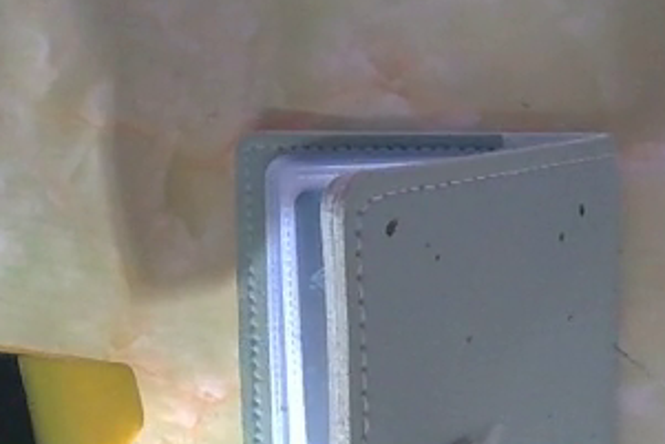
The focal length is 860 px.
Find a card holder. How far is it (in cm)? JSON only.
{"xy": [427, 275], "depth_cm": 11.3}
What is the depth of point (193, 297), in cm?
20.4
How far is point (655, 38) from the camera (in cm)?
16.5
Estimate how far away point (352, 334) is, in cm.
10.2
